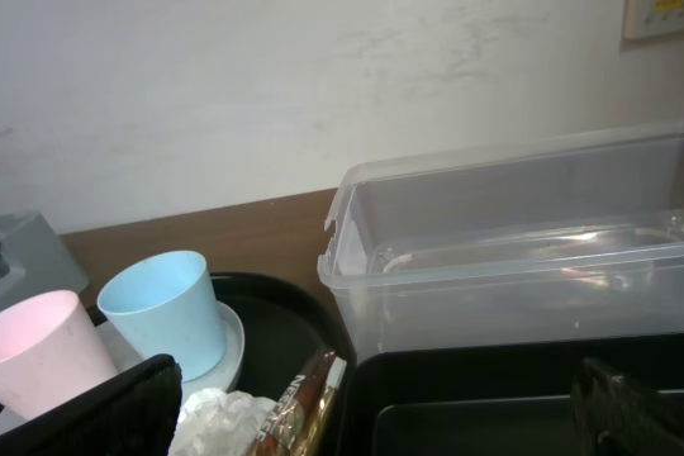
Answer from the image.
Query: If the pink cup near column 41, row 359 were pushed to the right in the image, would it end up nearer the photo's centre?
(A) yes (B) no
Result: A
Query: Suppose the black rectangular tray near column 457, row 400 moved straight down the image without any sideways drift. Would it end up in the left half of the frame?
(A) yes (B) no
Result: B
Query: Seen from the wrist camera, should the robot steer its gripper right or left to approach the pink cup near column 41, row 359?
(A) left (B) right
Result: A
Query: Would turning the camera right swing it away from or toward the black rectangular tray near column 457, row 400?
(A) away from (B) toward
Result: B
